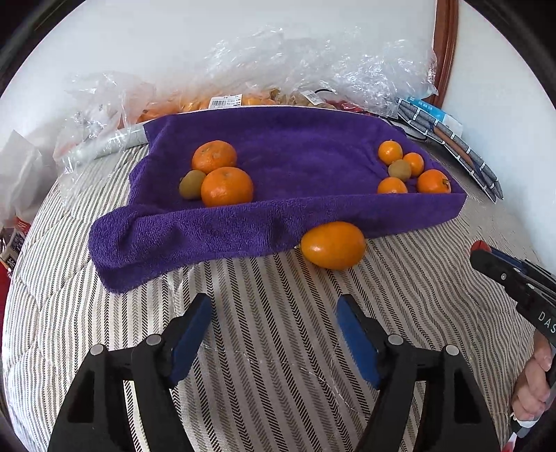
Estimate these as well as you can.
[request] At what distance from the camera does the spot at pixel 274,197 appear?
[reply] 175mm.
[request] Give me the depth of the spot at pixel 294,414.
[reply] 81mm.
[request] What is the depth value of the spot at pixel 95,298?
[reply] 109mm.
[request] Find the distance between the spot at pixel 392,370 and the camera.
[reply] 56mm.
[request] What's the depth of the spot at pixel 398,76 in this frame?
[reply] 246mm.
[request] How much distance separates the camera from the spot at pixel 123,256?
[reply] 104mm.
